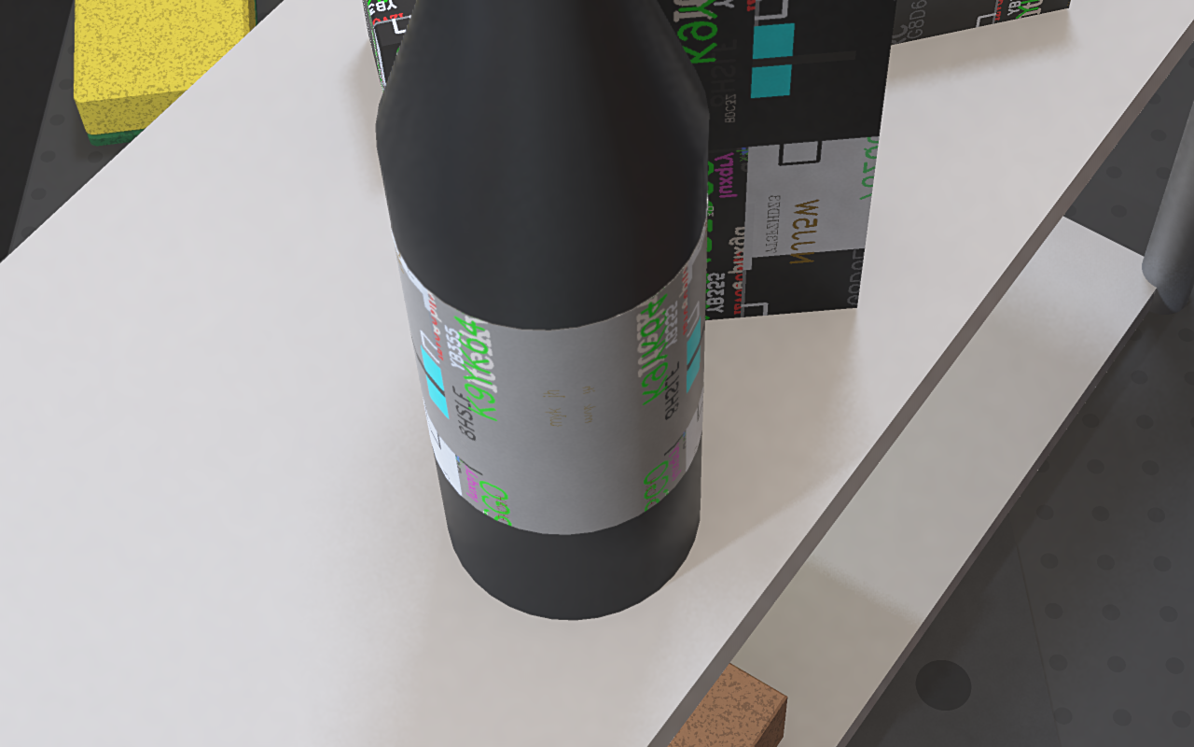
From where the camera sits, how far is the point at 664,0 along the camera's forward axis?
0.413 metres

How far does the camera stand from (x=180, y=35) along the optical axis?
2.657 feet

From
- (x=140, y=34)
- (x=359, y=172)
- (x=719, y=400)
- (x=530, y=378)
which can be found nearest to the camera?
(x=530, y=378)

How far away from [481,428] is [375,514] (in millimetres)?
86

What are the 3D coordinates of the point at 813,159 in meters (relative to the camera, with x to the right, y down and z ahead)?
(0.049, -0.048, 0.458)

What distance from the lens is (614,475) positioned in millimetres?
414

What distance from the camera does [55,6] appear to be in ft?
6.261

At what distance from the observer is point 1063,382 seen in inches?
28.46

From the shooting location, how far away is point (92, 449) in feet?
1.616

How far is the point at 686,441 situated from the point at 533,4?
0.133 meters

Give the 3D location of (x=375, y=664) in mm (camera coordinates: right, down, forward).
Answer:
(-50, 65, 458)

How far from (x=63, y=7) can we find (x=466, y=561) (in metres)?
1.564

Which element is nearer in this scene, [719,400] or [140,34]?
[719,400]

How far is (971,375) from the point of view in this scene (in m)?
0.726

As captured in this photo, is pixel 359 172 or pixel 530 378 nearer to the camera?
pixel 530 378

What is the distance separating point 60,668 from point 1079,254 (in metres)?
0.434

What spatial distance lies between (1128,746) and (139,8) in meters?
0.473

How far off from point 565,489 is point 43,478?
14.7cm

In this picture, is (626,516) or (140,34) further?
(140,34)

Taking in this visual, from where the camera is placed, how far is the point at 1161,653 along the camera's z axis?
0.679m

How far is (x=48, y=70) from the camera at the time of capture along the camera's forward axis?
6.113 feet

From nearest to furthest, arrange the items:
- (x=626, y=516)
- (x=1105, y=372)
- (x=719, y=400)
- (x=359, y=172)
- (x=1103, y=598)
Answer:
1. (x=626, y=516)
2. (x=719, y=400)
3. (x=359, y=172)
4. (x=1103, y=598)
5. (x=1105, y=372)

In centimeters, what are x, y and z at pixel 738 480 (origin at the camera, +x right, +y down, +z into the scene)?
(3.4, 2.5, 48.2)
